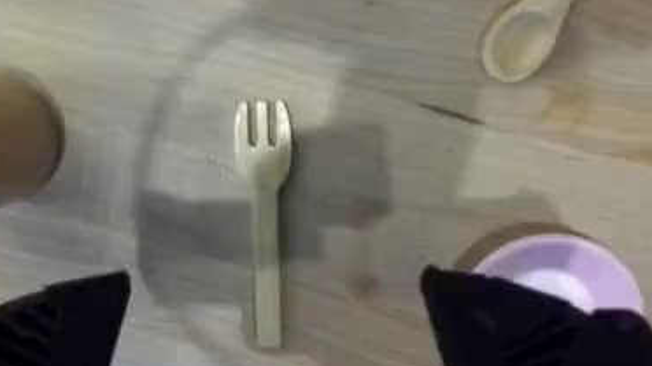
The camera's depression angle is 82 degrees.
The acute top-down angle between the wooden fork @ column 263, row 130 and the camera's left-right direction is 90 degrees.
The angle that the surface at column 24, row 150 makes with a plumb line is 1 degree.
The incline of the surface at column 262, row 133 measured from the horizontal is 4 degrees.
